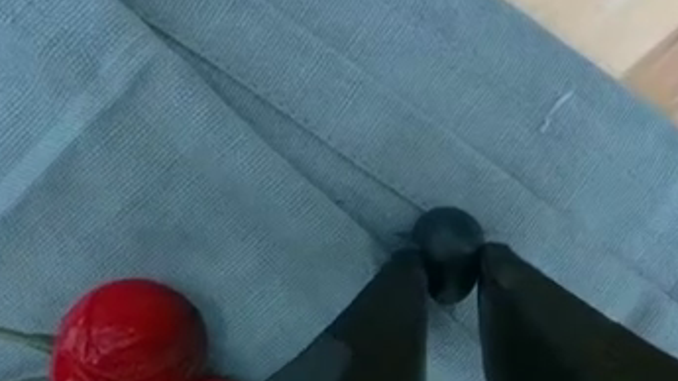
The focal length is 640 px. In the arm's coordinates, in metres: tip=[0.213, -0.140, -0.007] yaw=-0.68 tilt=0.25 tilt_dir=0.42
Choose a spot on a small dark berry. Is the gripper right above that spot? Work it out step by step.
Small dark berry: at (447, 236)
Spot straight below the gripper: (449, 276)
Offset right in the picture ≈ -0.001 m
Offset up in the picture ≈ 0.008 m
Picture right, in the arm's axes = (cos(yaw), sin(yaw)) = (cos(-0.68), sin(-0.68)) = (0.778, -0.629)
Picture up, in the arm's axes = (-sin(yaw), cos(yaw)) = (0.629, 0.778)
Move = offset right * picture right + offset up * picture up = -0.001 * (0.778, -0.629) + 0.008 * (0.629, 0.778) = (0.004, 0.007) m
Target = tip + move = (0.213, -0.140) + (0.004, 0.007) = (0.217, -0.133) m
Length of the move = sqrt(0.004^2 + 0.007^2) = 0.008 m
Lined up (within 0.02 m)? 0.008 < 0.02, so yes
